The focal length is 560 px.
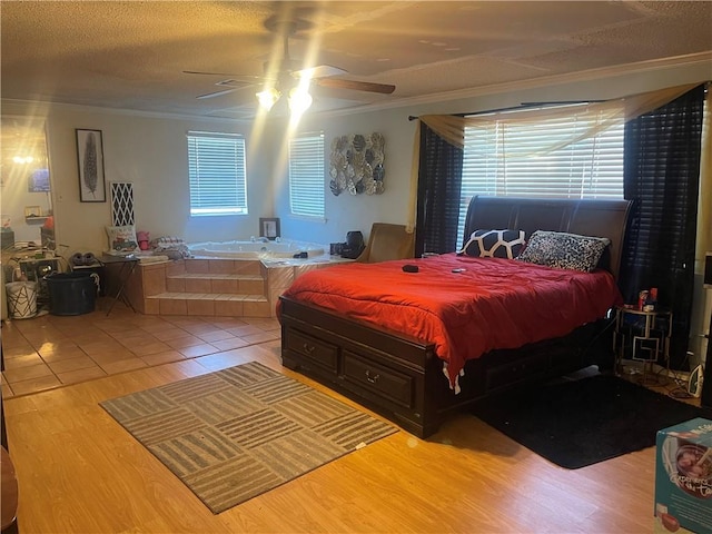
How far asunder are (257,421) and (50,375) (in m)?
1.75

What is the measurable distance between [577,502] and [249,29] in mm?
2838

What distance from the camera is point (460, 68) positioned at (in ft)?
13.3

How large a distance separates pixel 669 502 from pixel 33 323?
212 inches

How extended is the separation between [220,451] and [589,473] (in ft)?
6.04

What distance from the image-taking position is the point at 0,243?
561cm

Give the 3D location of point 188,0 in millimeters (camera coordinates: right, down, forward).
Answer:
(-761, -1210, 2529)

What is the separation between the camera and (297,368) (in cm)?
405

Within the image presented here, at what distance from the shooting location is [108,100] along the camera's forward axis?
5676 millimetres

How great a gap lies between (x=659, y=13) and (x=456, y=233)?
275cm

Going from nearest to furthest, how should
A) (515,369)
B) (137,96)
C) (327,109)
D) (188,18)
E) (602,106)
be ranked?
(188,18) → (515,369) → (602,106) → (137,96) → (327,109)

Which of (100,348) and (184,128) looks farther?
(184,128)

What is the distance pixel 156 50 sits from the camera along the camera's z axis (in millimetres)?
3504

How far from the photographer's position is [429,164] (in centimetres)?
540

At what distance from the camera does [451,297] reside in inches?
123

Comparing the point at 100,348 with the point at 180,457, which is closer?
the point at 180,457

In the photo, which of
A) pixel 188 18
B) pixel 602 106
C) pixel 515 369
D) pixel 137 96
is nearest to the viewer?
pixel 188 18

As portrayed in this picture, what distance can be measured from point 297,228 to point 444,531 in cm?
554

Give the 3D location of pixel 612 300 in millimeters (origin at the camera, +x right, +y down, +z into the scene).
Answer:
(1772, 234, 3848)

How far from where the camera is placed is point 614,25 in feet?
9.64

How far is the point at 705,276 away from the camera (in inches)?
134

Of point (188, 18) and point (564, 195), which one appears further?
point (564, 195)

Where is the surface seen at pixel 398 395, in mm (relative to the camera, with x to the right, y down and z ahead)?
(242, 725, 3141)
